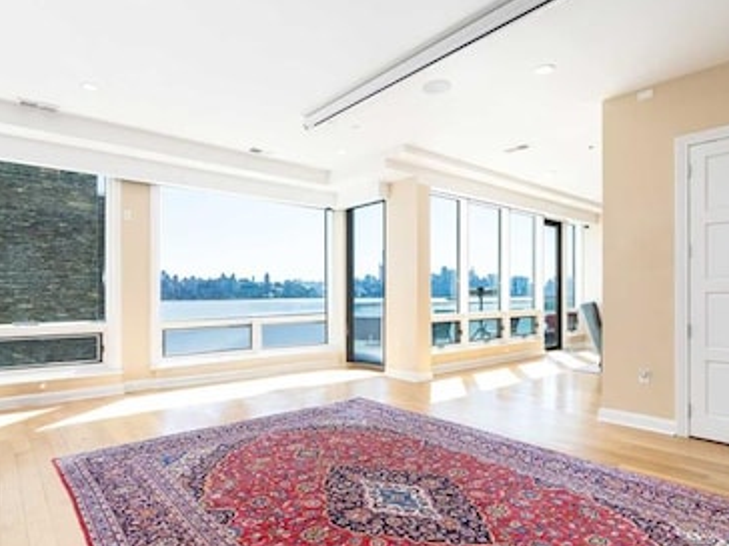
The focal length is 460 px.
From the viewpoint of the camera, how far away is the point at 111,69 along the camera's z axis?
382cm

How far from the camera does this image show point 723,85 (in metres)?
3.90

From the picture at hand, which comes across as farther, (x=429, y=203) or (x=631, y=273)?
(x=429, y=203)

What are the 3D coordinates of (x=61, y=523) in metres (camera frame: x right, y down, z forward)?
(-1.66, 1.37, 2.41)

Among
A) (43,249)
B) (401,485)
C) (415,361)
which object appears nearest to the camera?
(401,485)

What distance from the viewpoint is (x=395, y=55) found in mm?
3744

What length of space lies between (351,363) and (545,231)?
475 cm

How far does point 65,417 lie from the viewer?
4425mm

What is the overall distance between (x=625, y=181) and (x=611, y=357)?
165 centimetres

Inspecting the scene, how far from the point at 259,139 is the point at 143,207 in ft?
5.66

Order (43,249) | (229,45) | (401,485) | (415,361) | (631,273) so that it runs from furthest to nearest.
(415,361), (43,249), (631,273), (229,45), (401,485)

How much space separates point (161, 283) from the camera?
6020 millimetres

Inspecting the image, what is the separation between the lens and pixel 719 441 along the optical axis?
12.5 ft

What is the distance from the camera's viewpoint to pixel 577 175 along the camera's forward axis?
743cm

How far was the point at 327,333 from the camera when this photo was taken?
25.4ft

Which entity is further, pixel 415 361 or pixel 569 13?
pixel 415 361

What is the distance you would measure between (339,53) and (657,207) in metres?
3.07

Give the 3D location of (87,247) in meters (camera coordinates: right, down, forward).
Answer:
(-3.40, -0.30, 5.55)

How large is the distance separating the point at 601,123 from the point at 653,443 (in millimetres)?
3101

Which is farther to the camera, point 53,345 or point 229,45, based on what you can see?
point 53,345

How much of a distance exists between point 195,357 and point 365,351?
2701mm

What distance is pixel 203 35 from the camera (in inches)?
132

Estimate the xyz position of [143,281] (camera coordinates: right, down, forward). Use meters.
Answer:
(-2.83, 0.12, 5.79)
